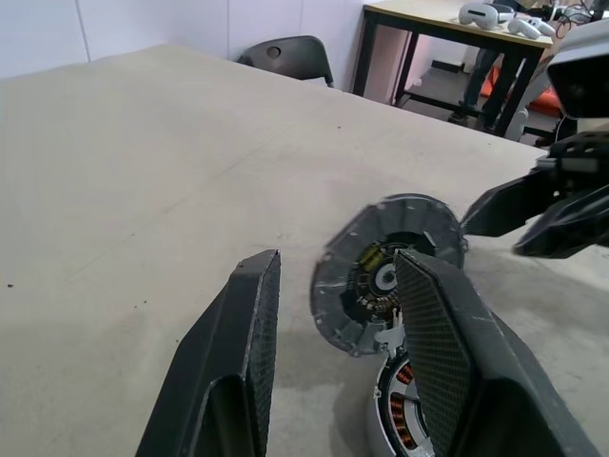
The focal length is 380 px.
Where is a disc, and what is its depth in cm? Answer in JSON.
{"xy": [354, 294], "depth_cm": 18.2}
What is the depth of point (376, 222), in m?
0.16
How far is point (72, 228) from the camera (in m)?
0.29
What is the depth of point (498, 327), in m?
0.07
